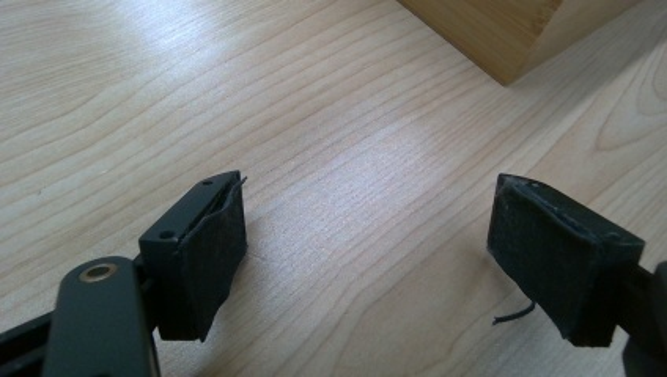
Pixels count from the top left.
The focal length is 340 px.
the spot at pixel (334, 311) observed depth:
10 centimetres
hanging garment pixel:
no hanging garment in view
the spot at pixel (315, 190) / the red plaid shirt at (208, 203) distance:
no red plaid shirt visible
